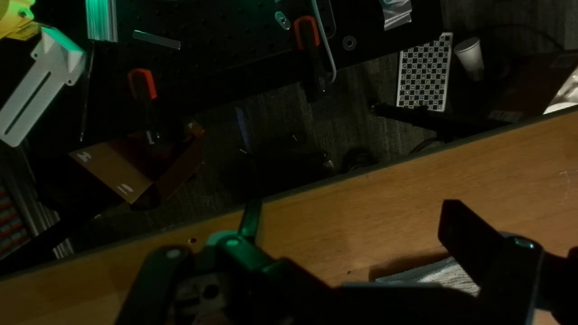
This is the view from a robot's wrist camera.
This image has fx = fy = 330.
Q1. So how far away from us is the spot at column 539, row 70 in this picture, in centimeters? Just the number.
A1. 125.9

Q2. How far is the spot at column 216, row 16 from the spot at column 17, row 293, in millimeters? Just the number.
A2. 475

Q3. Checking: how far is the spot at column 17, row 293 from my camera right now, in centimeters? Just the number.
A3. 46.2

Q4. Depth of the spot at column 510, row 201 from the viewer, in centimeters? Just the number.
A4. 47.7

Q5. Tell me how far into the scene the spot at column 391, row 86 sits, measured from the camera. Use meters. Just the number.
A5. 1.408

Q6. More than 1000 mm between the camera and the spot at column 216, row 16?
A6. nope

